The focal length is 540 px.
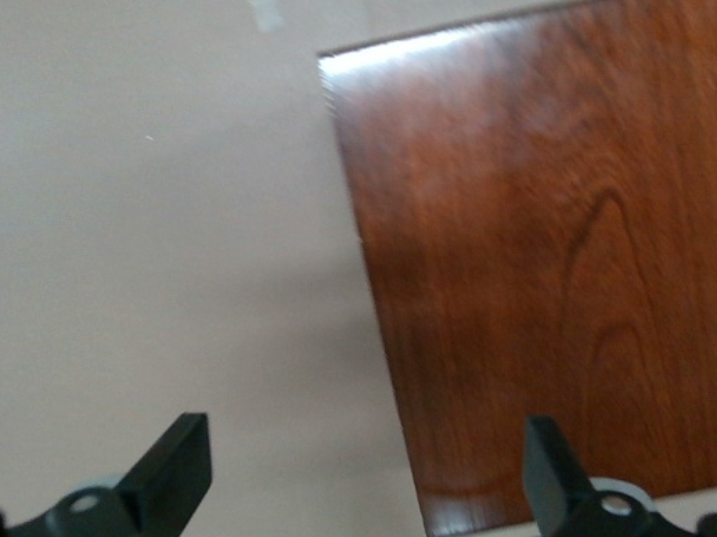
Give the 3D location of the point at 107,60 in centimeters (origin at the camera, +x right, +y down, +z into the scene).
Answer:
(-23.9, -19.9, 51.3)

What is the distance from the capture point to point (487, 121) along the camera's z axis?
1.016 feet

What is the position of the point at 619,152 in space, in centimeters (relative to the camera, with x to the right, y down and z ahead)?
(15.6, -6.9, 31.1)

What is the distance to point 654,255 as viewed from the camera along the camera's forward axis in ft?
1.07

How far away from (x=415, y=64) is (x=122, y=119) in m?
0.34

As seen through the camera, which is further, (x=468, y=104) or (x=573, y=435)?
(x=573, y=435)

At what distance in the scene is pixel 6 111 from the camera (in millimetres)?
530

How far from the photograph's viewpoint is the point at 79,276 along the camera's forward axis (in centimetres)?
57.0

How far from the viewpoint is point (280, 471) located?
616mm

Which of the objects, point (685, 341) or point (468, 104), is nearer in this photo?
point (468, 104)

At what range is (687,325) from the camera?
33.7 cm

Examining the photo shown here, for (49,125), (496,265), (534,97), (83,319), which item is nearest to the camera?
(534,97)

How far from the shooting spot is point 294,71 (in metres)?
0.51

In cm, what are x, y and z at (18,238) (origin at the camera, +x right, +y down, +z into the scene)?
(-34.8, -3.1, 56.3)

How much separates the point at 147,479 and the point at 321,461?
516 millimetres

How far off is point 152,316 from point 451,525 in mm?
368

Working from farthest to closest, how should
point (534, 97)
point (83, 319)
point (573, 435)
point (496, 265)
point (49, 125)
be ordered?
point (83, 319) → point (49, 125) → point (573, 435) → point (496, 265) → point (534, 97)

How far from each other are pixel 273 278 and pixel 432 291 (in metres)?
0.26

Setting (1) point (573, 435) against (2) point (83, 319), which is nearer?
(1) point (573, 435)

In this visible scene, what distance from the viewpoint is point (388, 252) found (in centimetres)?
33.2

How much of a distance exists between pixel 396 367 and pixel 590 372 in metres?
0.13

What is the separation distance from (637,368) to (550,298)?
0.258 ft

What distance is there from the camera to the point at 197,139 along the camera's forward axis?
1.730 feet
